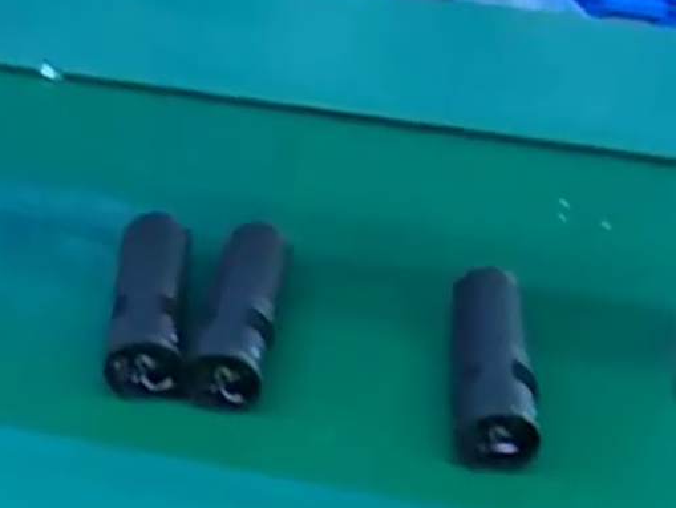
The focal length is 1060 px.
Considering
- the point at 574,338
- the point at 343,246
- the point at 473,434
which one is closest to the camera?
the point at 473,434

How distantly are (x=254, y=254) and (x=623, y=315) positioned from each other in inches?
11.48

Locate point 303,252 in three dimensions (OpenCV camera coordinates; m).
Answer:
(-0.029, -0.002, 0.895)

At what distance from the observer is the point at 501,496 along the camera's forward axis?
707 millimetres

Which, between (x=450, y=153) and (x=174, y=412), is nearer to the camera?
(x=174, y=412)

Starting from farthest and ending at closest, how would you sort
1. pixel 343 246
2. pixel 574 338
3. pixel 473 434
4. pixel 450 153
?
pixel 450 153, pixel 343 246, pixel 574 338, pixel 473 434

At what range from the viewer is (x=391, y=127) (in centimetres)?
112.6

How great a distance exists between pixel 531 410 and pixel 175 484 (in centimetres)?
24.0

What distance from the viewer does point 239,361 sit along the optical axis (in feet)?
2.424

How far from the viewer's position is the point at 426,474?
0.710 m

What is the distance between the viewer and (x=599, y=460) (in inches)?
29.82

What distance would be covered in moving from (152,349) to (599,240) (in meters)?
0.459

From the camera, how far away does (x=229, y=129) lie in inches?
47.72

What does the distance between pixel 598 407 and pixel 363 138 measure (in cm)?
47.1

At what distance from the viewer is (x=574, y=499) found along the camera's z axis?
736 mm

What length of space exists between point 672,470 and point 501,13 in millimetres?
769

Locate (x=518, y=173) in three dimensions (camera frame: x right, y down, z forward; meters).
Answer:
(0.184, -0.082, 1.071)

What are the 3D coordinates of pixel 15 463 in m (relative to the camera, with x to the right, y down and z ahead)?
(-0.221, 0.143, 0.733)

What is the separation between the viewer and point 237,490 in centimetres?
67.6

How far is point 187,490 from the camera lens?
686mm

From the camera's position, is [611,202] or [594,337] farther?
[611,202]

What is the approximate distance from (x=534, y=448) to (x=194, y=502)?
0.231 m
